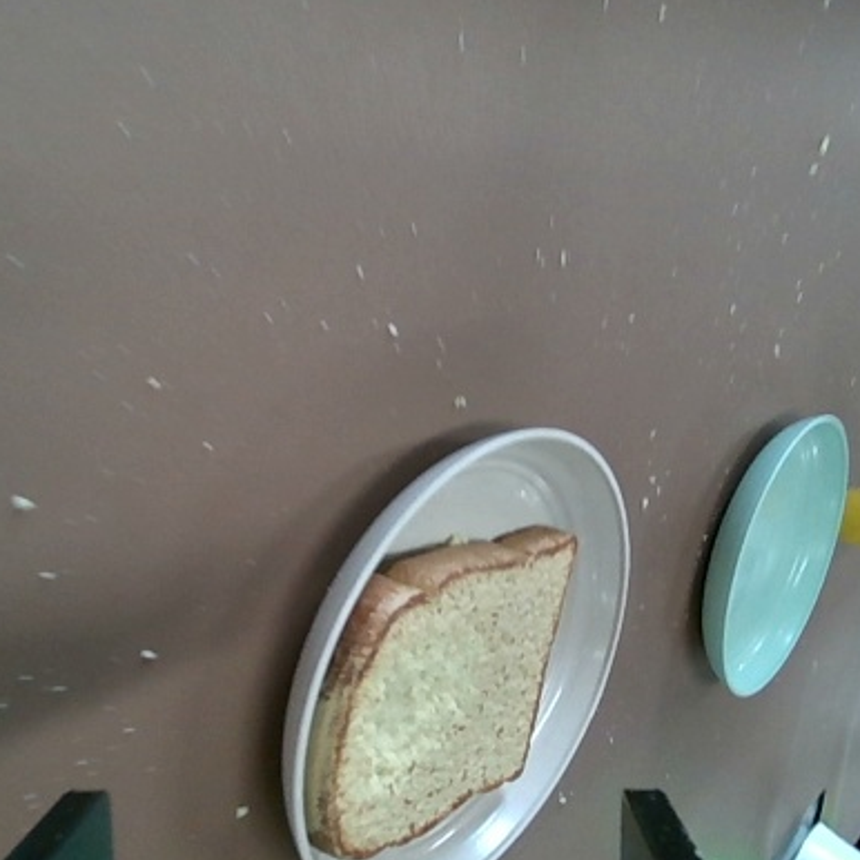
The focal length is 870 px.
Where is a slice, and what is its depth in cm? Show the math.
Location: (428, 700)
Edge pixels: (395, 842), (466, 545)
Size in pixels = √((466 − 395)² + (842 − 545)²) = 305 px
Physical size ≈ 11.2 cm
Depth = focal length × physical size / size in pixels = 870 × 11.2 / 305 = 31.9 cm
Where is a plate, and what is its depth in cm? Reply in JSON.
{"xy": [513, 482], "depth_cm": 34.5}
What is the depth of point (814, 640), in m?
0.801
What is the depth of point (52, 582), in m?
0.218
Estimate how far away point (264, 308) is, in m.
0.245
